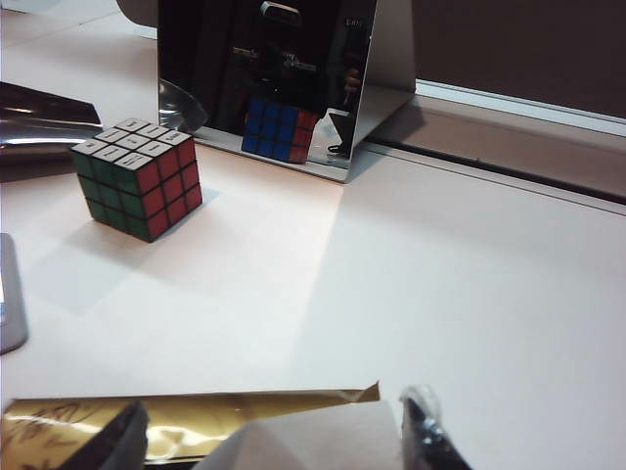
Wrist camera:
From the wrist cam's viewpoint, getting the tool on the tissue near 313,439 means going down.
